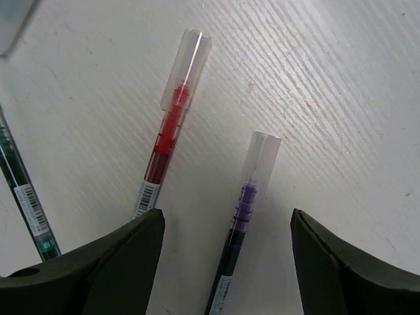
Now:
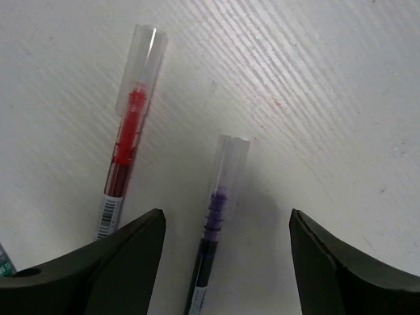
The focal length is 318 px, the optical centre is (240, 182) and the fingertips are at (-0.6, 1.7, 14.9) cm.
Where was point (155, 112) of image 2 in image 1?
[195, 108]
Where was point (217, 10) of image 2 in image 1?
[257, 19]
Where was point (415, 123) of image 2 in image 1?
out of view
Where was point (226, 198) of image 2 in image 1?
[255, 190]
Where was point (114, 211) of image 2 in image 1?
[151, 196]
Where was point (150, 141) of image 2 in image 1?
[189, 135]
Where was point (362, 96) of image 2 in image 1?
[389, 101]
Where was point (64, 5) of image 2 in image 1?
[124, 12]
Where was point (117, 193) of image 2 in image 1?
[156, 180]
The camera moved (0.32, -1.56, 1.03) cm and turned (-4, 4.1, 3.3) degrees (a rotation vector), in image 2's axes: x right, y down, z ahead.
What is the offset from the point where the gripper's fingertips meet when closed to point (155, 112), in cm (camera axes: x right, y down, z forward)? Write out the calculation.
In image 1: (195, 108)
Lens distortion: small
With the camera's turn undone = (195, 108) rotated by (4, -4.1, -3.3) degrees = (165, 86)
Parallax in y = 86 − 112 = -26 px
Pixels from centre = 86 − 182 = -96 px
Depth = (focal length × move down − pixels from centre × move ahead) ÷ parallax = (318 × (-1.56) − (-96) × 1.03) ÷ (-26) = (-496.08 − (-98.88)) ÷ (-26) = -397.2 ÷ (-26) = 15.3 cm
Right of the camera = (x − centre x) × depth ÷ focal length = (155 − 240) × 15.3 ÷ 318 = -4.1 cm
Down from the camera = (y − centre y) × depth ÷ focal length = (112 − 182) × 15.3 ÷ 318 = -3.4 cm
From the fingertips = (right, down, depth) − fingertips = (-4.1, -3.4, 15.3) − (-0.6, 1.7, 14.9) = (-3.5, -5.1, 0.4) cm
Would the fingertips close on that exact spot? no
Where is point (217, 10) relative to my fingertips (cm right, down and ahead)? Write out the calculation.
In image 1: (257, 19)
Lens distortion: small
With the camera's turn undone = (257, 19) rotated by (4, -4.1, -3.3) degrees = (224, -10)
Parallax in y = -10 − 10 = -20 px
Pixels from centre = -10 − 182 = -192 px
Depth = (focal length × move down − pixels from centre × move ahead) ÷ parallax = (318 × (-1.56) − (-192) × 1.03) ÷ (-20) = (-496.08 − (-197.76)) ÷ (-20) = -298.32 ÷ (-20) = 14.9 cm
Right of the camera = (x − centre x) × depth ÷ focal length = (217 − 240) × 14.9 ÷ 318 = -1.1 cm
Down from the camera = (y − centre y) × depth ÷ focal length = (10 − 182) × 14.9 ÷ 318 = -8.1 cm
From the fingertips = (right, down, depth) − fingertips = (-1.1, -8.1, 14.9) − (-0.6, 1.7, 14.9) = (-0.5, -9.8, 0.0) cm
Would the fingertips close on that exact spot? no
